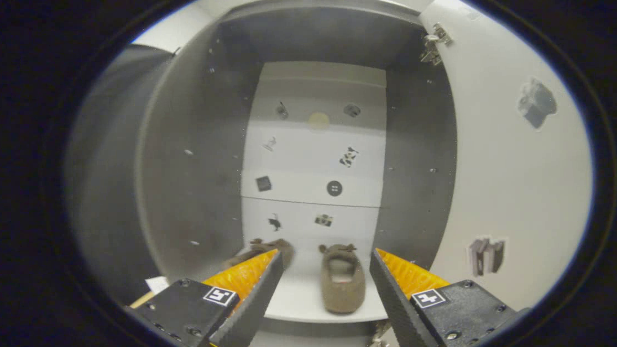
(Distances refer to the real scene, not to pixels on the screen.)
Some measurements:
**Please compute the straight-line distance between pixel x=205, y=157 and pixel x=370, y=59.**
47.4 cm.

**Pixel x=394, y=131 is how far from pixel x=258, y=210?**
38.6 cm.

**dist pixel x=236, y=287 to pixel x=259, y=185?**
35.0 cm.

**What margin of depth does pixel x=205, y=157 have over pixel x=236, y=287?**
18.5 cm.

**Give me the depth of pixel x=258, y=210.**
42.3 cm.

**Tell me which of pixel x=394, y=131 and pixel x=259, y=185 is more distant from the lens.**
Pixel x=259, y=185.

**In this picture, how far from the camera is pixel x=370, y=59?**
36.4 cm.

